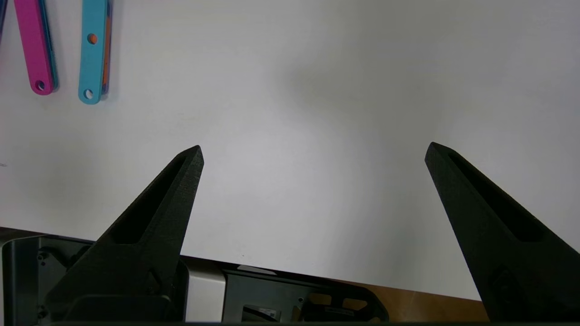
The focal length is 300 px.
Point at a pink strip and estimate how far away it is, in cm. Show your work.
Location: (29, 15)
Edges: (23, 48), (46, 44)
Apparent span = √((46 - 23)² + (48 - 44)²) = 23 px
Physical span ≈ 2.2 cm
Depth = focal length · physical span / apparent span = 300 · 2.2 / 23 = 28.7 cm
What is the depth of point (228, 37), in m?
0.271
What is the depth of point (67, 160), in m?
0.302
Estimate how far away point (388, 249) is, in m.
0.313
